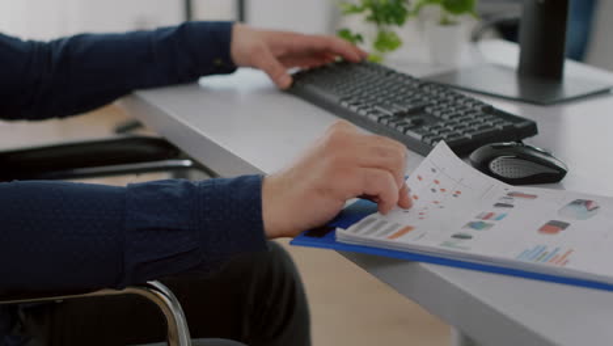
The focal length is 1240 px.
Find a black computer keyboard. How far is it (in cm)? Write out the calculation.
Pixel: (408, 106)
Edges: (295, 77), (536, 133)
Apparent size = sqrt((536 - 295)^2 + (133 - 77)^2) = 247 px
True size: about 31.0 cm
Distance from the camera = focal length * true size / apparent size = 1240 * 31.0 / 247 = 155.6 cm
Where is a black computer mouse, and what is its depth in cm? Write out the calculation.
Pixel: (518, 163)
Edges: (470, 156), (567, 171)
Apparent size = sqrt((567 - 470)^2 + (171 - 156)^2) = 98 px
True size: about 10.3 cm
Distance from the camera = focal length * true size / apparent size = 1240 * 10.3 / 98 = 130.3 cm
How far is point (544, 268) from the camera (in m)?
1.08
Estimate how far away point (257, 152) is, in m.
1.45
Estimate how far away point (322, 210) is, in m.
1.19
